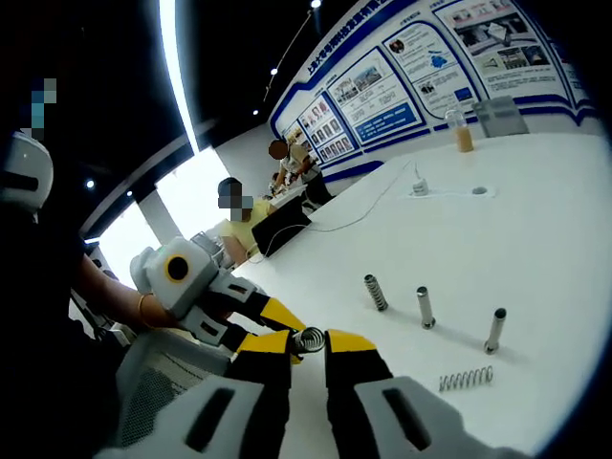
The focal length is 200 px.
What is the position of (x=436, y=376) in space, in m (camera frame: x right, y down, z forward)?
(0.120, 0.132, 0.126)

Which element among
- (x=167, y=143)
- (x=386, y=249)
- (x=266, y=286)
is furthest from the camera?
(x=167, y=143)

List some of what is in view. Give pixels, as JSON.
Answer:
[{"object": "loose spring", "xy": [466, 380]}]

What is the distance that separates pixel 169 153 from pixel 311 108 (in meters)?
3.05

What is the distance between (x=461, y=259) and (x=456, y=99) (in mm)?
2037

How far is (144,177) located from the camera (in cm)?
333.9

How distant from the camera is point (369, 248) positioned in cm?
40.2

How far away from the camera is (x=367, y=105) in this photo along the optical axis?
211.5cm

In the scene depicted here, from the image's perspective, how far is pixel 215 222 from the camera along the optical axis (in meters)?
4.25

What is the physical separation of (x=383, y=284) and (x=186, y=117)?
124.17 inches

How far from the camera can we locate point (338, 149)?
3162 mm

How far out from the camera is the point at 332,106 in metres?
2.57

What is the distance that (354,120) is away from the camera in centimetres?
246.4

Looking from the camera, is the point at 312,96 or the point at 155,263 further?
the point at 312,96

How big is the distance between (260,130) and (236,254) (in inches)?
170.48

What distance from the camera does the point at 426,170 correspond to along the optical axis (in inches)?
24.42

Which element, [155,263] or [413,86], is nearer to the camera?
[155,263]

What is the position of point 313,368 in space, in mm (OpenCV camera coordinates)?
(5, 167, 215)
